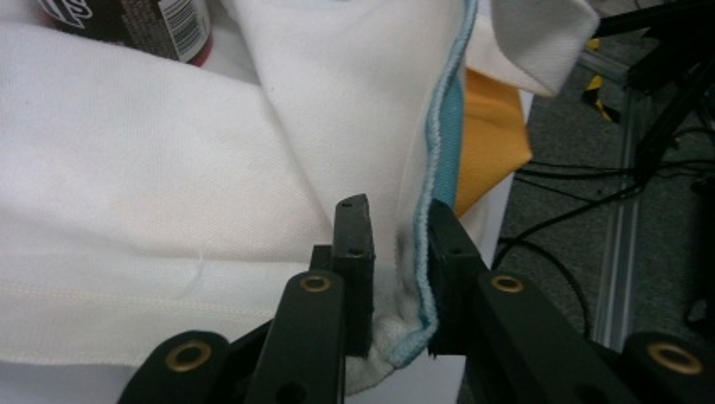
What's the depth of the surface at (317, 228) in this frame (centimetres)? 12.4 centimetres
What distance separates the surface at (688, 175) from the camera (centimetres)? 104.1 centimetres
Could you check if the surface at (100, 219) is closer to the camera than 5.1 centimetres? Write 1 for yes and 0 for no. 0
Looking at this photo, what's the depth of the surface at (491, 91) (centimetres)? 15.4 centimetres
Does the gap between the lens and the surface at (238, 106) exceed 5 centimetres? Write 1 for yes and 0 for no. 1
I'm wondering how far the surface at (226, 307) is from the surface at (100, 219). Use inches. 1.7 inches
